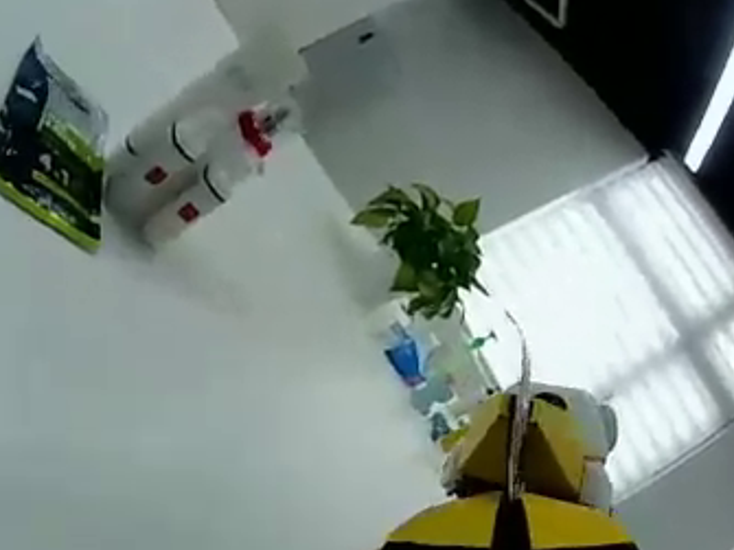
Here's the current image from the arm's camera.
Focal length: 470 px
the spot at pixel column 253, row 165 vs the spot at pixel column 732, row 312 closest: spot at pixel column 253, row 165
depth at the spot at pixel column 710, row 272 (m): 2.17
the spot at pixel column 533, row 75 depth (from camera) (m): 2.93
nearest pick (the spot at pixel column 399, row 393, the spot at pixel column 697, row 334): spot at pixel column 399, row 393
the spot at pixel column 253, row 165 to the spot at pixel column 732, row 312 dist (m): 2.78
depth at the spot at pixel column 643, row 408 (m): 2.08
